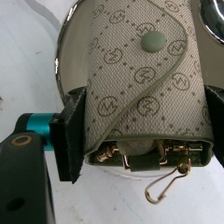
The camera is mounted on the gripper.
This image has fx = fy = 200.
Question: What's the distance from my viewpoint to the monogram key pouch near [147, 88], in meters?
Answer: 0.089 meters

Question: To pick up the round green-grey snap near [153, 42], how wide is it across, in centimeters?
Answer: 1.2 centimeters

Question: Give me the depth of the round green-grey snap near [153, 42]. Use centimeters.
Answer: 9.4 centimeters

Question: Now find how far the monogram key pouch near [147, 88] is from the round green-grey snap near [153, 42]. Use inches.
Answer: 0.9 inches

